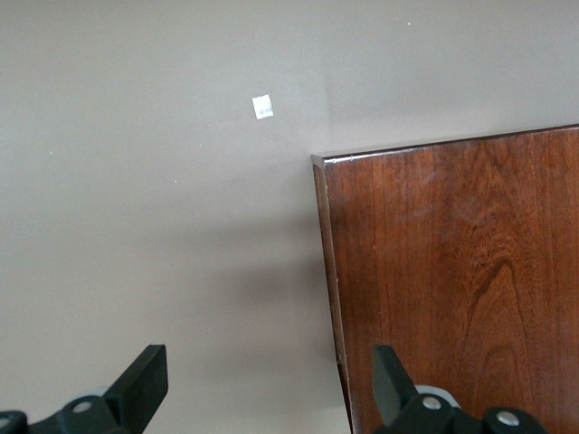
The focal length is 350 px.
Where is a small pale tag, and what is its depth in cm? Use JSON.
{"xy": [262, 108], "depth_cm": 49.6}
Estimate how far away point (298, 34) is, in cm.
47.7
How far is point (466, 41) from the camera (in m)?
0.479
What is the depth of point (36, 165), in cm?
51.0
